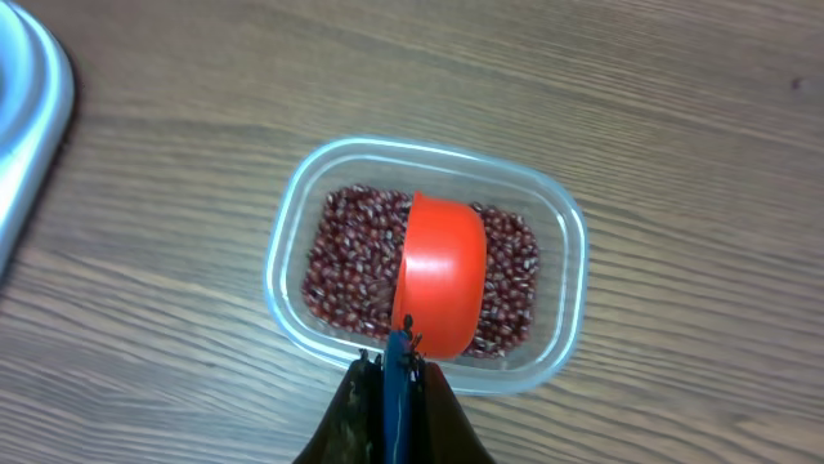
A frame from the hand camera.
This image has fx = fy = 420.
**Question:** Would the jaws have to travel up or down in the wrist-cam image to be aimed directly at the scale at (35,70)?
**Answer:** Up

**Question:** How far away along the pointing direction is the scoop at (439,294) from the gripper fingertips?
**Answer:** 0.044 m

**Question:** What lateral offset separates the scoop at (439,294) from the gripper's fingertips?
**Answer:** Right by 0.010 m

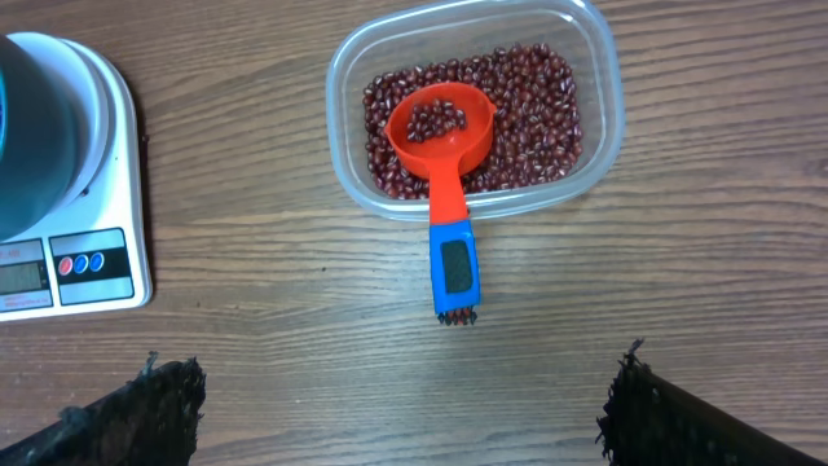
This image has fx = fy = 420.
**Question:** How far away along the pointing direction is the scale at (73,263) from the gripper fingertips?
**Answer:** 0.212 m

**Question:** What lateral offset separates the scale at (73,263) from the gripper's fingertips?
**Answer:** Left by 0.266 m

